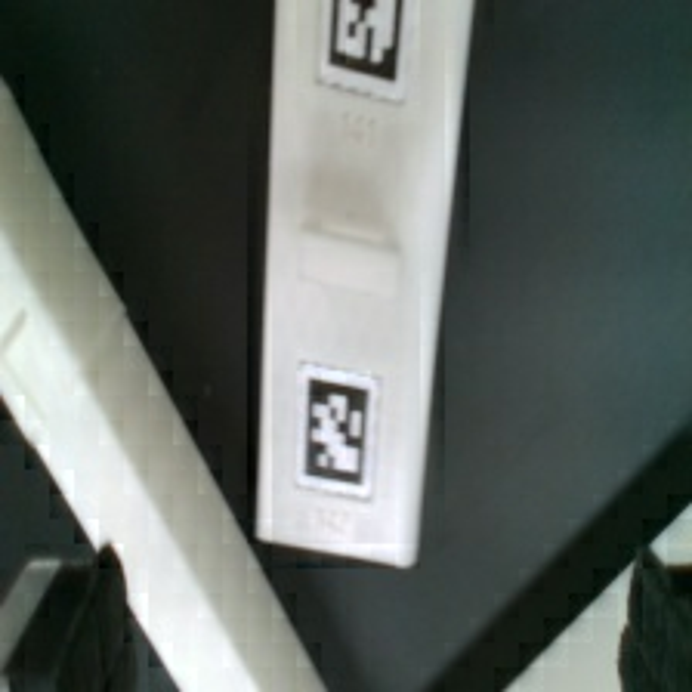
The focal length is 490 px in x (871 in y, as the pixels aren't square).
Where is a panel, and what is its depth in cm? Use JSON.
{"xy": [366, 264], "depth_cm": 13.1}
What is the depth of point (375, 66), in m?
0.138
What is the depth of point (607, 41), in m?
0.149
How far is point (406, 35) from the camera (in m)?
0.137
